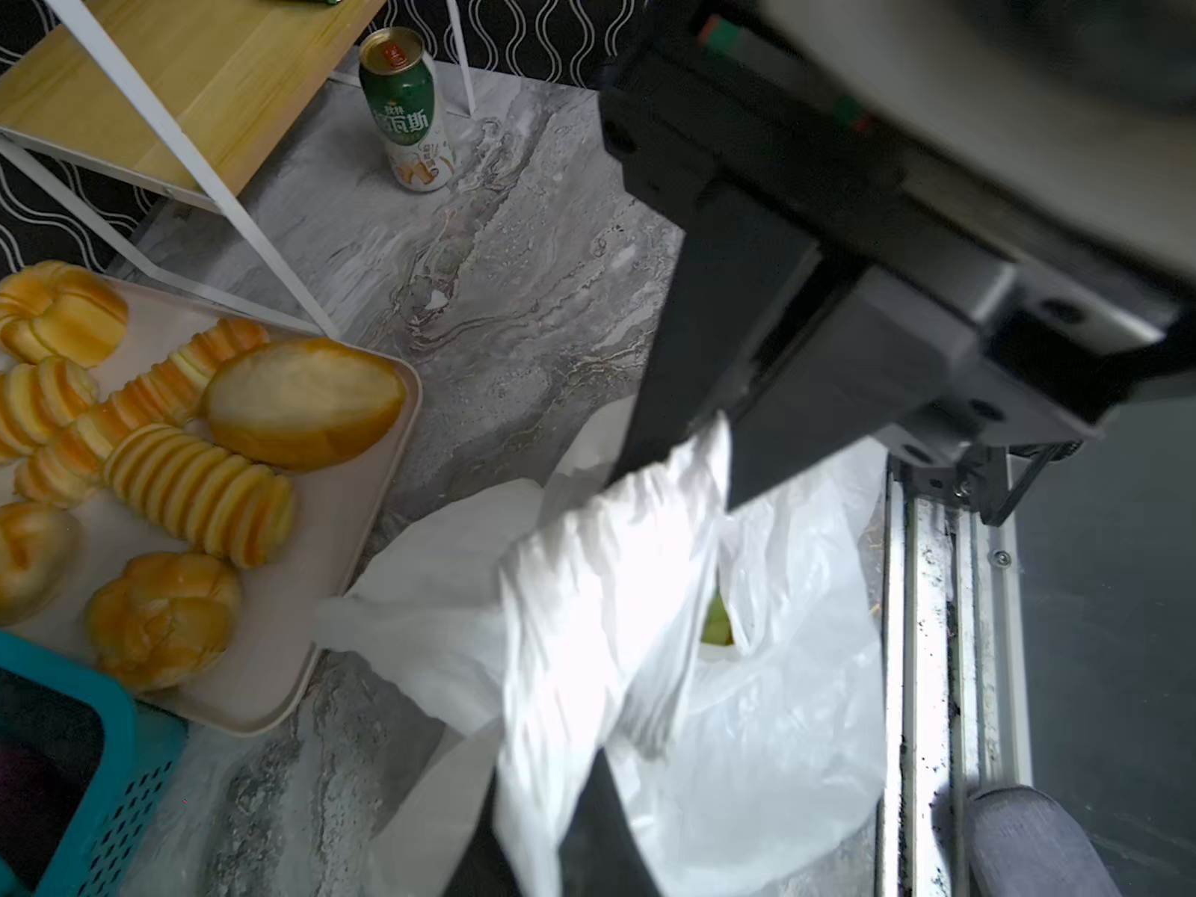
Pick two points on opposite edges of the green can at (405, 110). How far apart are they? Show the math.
Actual size ≈ 5.9 cm
Edge pixels: (374, 119), (440, 101)
Size in the image = sqrt((440 - 374)^2 + (119 - 101)^2) = 68 px
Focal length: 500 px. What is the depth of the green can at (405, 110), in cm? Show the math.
Depth = focal length * actual size / size in the image = 500 * 5.9 / 68 = 43.4 cm
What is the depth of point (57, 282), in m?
0.415
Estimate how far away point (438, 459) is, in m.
0.403
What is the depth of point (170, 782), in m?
0.324
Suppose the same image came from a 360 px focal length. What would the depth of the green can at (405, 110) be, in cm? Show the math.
Depth = focal length * actual size / size in the image = 360 * 5.9 / 68 = 31.2 cm
